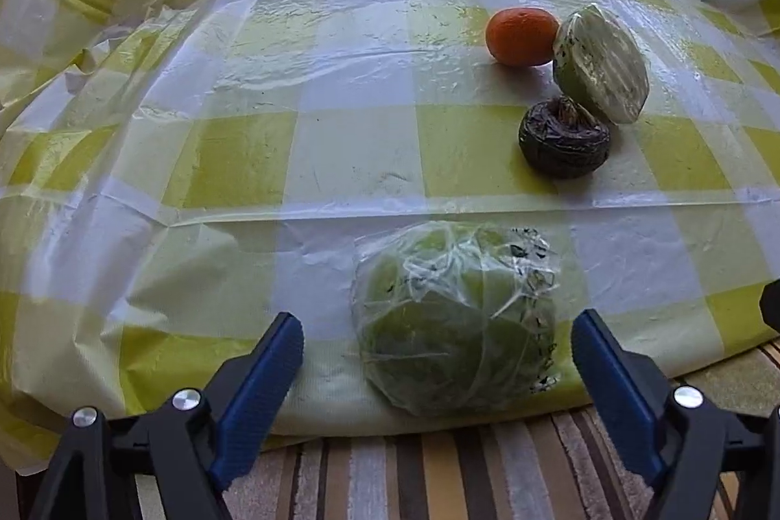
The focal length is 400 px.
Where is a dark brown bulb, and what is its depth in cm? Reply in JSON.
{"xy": [564, 144], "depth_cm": 15.7}
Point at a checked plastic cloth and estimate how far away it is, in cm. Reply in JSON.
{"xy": [311, 150], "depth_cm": 16.8}
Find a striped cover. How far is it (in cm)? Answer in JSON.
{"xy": [441, 500], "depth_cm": 9.4}
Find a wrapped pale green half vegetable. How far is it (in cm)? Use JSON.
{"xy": [603, 72], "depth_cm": 17.1}
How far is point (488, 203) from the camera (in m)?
0.159
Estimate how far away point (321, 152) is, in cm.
16.8
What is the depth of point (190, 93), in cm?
18.0
